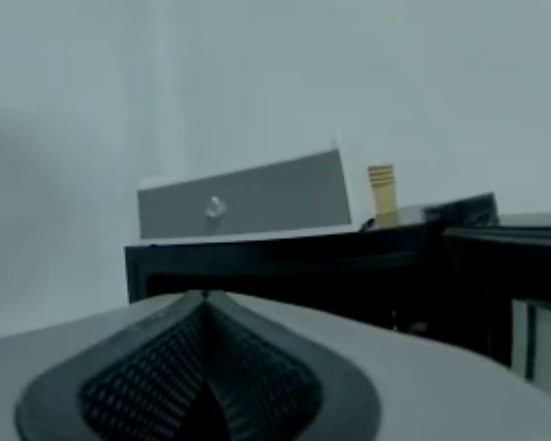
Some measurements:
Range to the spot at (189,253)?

12.6 inches

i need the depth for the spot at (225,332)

4.0 inches

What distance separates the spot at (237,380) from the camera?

3.8 inches

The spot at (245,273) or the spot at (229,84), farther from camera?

the spot at (229,84)

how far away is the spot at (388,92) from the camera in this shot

22.0 inches

